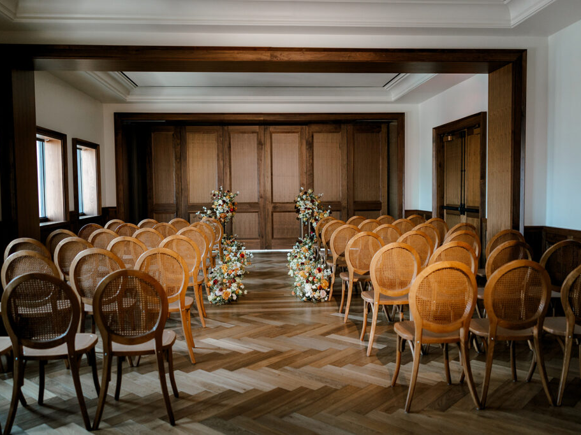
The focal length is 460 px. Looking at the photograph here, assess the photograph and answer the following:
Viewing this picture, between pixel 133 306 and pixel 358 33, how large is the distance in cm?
431

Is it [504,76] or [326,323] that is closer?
[326,323]

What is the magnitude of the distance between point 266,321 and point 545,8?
4.35 m

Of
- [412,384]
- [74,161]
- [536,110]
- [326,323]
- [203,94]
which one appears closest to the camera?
[412,384]

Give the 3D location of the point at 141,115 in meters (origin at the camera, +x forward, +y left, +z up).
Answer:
(9.69, 3.14, 2.16)

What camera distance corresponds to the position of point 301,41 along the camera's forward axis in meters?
5.48

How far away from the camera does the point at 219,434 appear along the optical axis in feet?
8.47

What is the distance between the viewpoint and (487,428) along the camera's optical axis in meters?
2.62

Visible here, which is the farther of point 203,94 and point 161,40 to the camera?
point 203,94

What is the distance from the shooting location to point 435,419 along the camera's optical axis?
273cm

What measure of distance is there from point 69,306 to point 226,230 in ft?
26.7

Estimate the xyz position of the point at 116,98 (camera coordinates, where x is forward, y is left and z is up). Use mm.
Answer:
(9058, 3441, 2357)

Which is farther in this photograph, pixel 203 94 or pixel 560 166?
pixel 203 94

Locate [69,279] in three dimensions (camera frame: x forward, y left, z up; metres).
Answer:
(3.57, 1.72, -0.49)

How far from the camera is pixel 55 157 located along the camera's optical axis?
7.42 m

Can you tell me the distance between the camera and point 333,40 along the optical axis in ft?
18.1

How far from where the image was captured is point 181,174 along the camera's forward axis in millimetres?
10788

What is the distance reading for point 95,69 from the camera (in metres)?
5.91

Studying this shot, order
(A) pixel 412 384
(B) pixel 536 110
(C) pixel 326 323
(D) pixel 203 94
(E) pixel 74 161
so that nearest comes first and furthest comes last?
1. (A) pixel 412 384
2. (C) pixel 326 323
3. (B) pixel 536 110
4. (E) pixel 74 161
5. (D) pixel 203 94

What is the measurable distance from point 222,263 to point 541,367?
458 cm

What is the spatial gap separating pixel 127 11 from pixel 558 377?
5287 mm

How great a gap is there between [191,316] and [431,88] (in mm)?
6088

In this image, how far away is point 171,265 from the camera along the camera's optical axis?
3.40 metres
